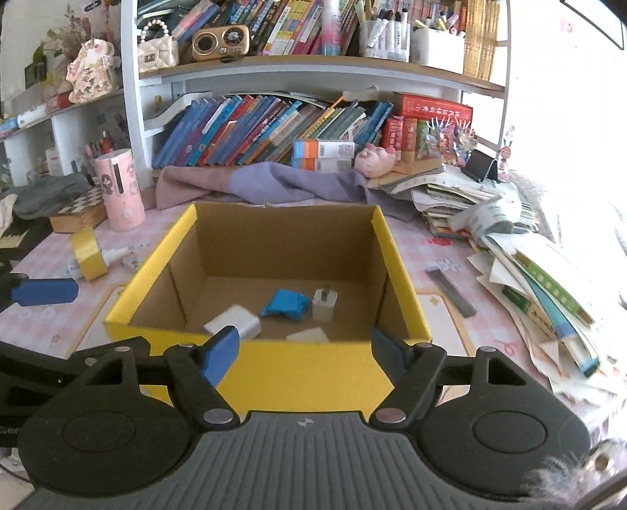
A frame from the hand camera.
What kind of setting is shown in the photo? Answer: It is a cluttered desk with a patterned cover and bookshelves behind it.
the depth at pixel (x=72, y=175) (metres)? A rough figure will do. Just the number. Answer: 0.67
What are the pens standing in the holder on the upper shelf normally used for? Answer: They are normally used for writing or drawing.
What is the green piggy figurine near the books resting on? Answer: The piggy figurine is pink, not green, and it is resting on a stack of papers or envelopes.
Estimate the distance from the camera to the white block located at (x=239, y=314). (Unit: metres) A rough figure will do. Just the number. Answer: 0.33
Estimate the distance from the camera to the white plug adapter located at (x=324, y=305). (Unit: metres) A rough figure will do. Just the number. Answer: 0.34
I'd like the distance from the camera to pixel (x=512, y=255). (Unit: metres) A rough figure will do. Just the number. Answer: 0.38
